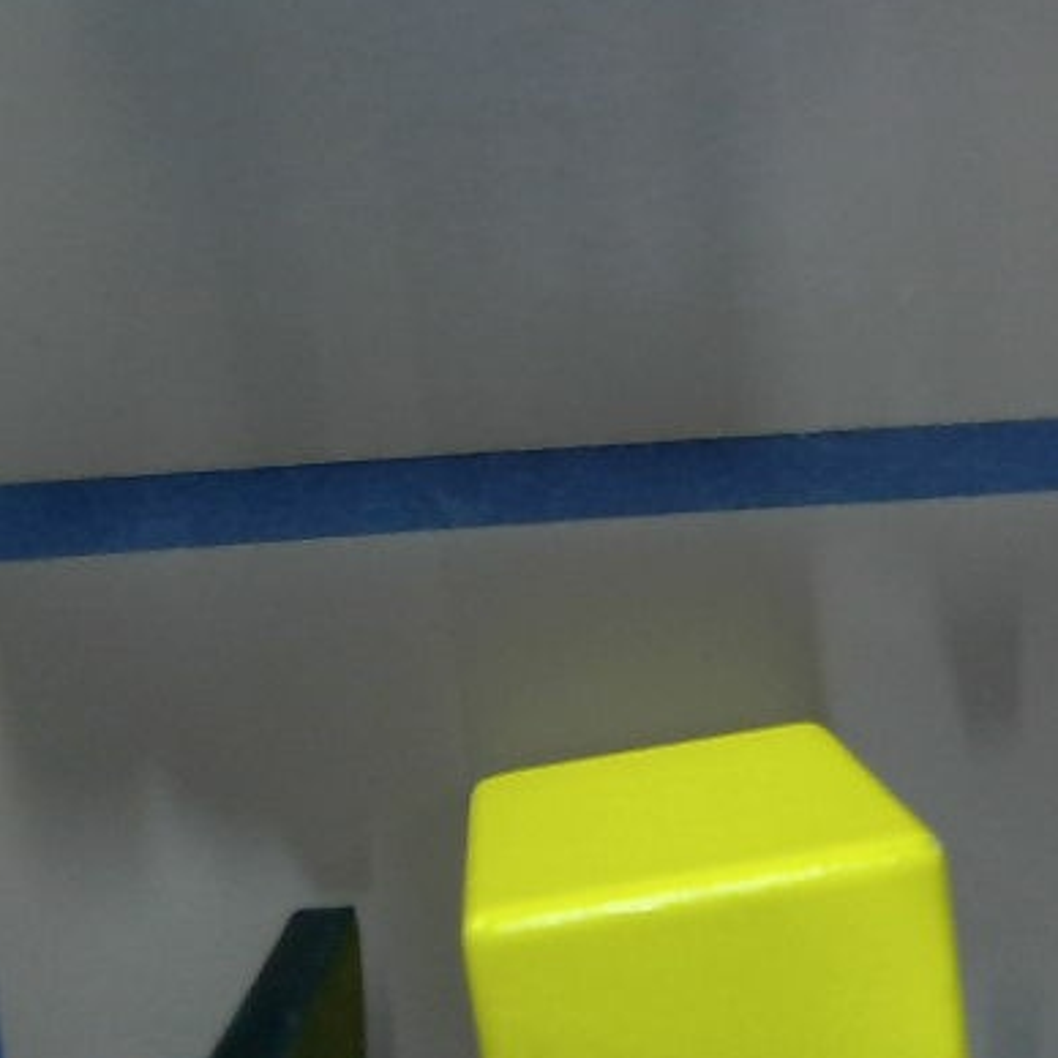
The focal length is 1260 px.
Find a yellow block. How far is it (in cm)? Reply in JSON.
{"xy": [702, 953], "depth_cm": 12.9}
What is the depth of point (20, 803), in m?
0.168
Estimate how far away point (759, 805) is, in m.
0.144
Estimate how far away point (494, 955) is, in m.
0.128
